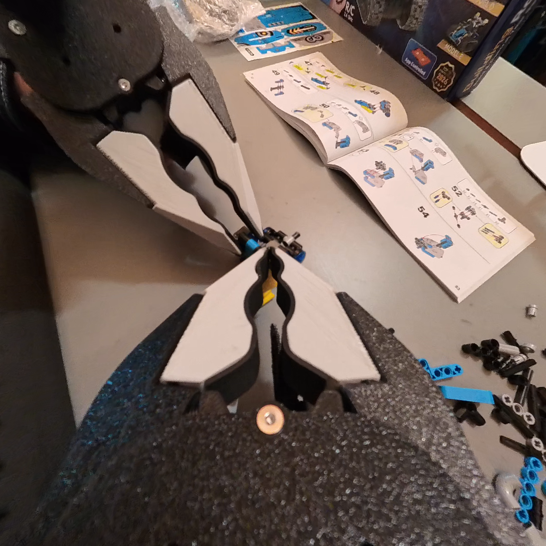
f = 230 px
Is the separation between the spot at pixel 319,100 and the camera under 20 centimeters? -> no
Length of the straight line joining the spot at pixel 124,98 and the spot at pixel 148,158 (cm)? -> 3.2 centimeters
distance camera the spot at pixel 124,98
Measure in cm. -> 12.6 centimeters
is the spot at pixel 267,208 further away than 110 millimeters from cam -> yes
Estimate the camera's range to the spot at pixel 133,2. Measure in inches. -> 4.6 inches
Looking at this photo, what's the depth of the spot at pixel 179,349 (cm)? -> 7.2 centimeters
